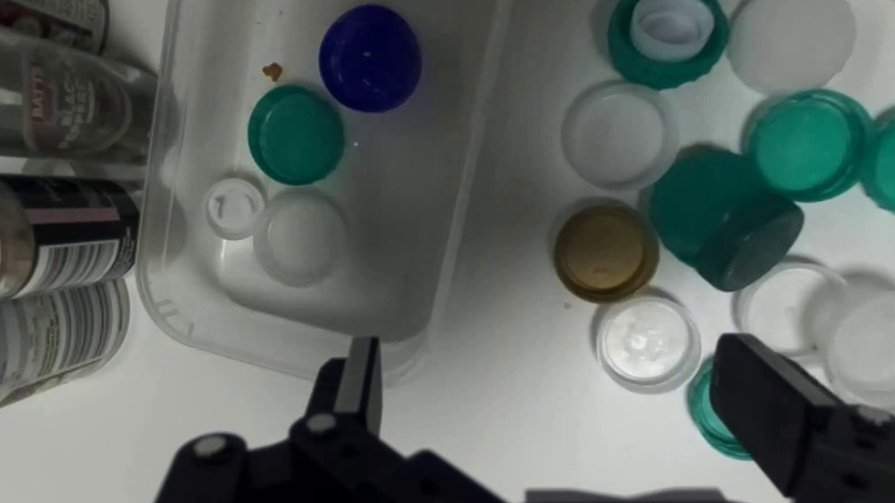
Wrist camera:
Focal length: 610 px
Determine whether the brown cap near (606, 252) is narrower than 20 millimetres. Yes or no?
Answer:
No
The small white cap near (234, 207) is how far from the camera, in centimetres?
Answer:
26.4 centimetres
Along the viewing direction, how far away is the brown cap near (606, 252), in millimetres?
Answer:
243 millimetres
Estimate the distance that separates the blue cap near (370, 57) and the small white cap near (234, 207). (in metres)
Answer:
0.086 metres
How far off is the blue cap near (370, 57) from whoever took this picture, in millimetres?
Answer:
244 millimetres
